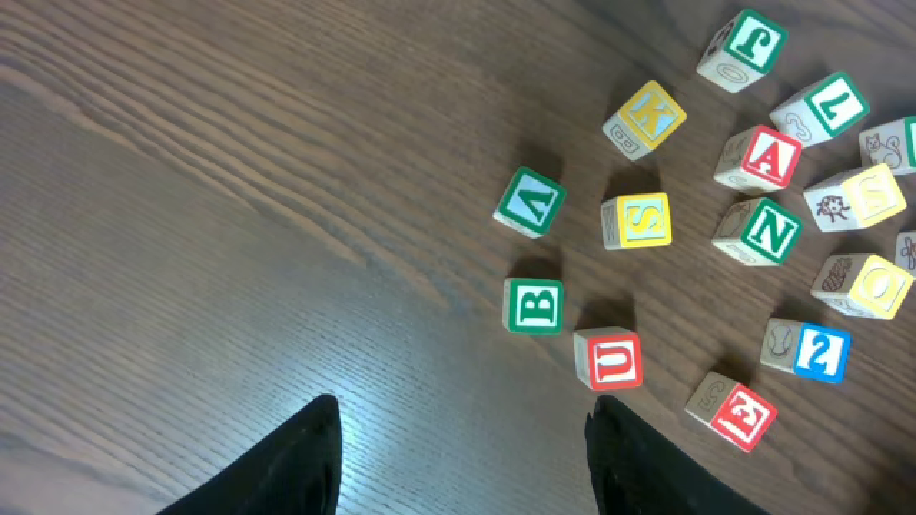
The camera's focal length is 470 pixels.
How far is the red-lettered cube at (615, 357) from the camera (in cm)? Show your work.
Actual size ≈ 3.7 cm
Opposite edges: (575, 361), (639, 356)
Apparent size = √((639 - 575)² + (361 - 356)²) = 64 px
Depth = focal length · actual size / apparent size = 470 · 3.7 / 64 = 27.2 cm
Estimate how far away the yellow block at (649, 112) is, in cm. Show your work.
Actual size ≈ 3.0 cm
Opposite edges: (633, 96), (671, 133)
Apparent size = √((671 - 633)² + (133 - 96)²) = 53 px
Depth = focal length · actual size / apparent size = 470 · 3.0 / 53 = 26.6 cm
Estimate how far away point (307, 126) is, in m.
0.290
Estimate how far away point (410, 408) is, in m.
0.288
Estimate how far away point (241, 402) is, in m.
0.286
